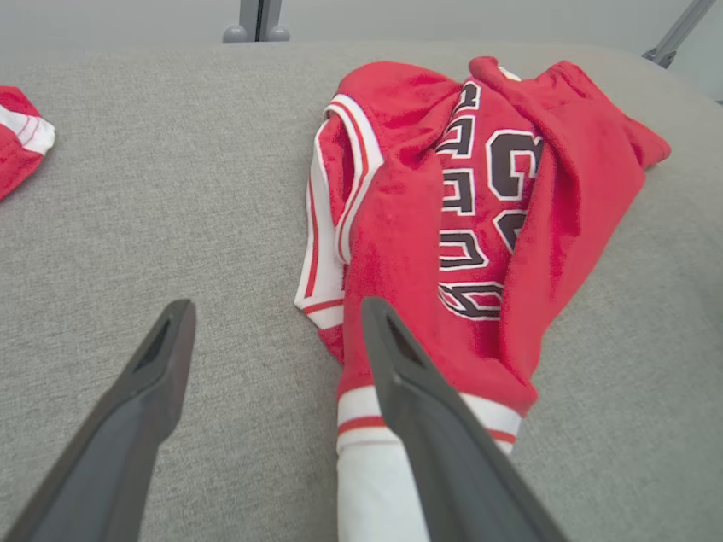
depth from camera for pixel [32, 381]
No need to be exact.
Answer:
about 145 millimetres
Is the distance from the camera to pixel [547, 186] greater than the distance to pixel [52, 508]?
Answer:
yes
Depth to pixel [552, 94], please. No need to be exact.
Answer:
about 403 millimetres
